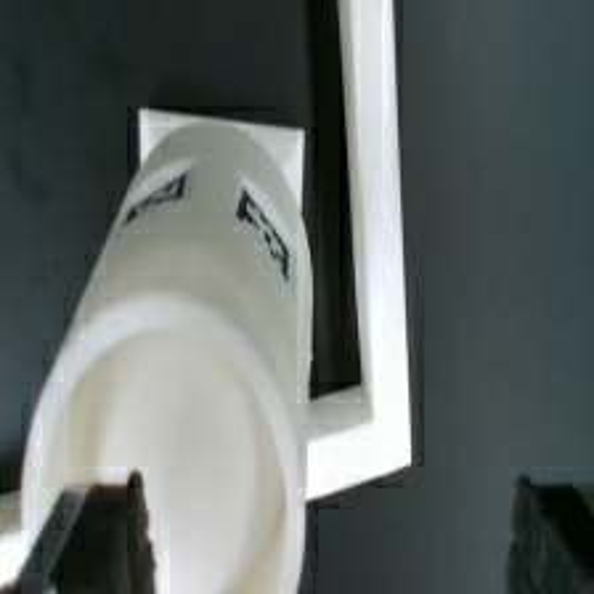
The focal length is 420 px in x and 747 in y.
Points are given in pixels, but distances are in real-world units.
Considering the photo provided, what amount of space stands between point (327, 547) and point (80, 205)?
0.190 m

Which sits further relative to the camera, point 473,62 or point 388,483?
point 388,483

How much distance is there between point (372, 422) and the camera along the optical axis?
0.770ft

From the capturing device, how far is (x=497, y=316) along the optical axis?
10.46 inches

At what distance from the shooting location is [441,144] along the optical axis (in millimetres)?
246

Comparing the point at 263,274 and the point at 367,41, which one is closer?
the point at 263,274

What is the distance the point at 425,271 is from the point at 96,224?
0.191m

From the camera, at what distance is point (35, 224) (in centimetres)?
22.9

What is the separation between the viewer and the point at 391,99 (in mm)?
208

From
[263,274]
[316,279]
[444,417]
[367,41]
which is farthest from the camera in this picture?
[444,417]

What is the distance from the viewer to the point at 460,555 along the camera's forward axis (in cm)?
28.9

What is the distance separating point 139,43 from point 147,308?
0.526 ft

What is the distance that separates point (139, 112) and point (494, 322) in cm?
22.3

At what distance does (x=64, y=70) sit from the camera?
0.220 meters

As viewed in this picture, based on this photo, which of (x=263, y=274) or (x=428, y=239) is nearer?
(x=263, y=274)

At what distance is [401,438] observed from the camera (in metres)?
0.238

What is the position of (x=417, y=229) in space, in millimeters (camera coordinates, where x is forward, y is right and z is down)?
(252, 70, -21)

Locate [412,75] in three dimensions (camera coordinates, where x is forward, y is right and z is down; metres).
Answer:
(0.239, 0.063, -0.069)

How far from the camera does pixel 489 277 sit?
26.1cm

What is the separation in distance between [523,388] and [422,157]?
0.113m

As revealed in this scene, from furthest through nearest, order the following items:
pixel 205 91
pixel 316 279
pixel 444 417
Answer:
pixel 444 417, pixel 316 279, pixel 205 91

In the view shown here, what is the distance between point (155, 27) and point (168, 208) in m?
0.125

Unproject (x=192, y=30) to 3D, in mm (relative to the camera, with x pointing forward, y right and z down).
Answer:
(223, -58, -78)
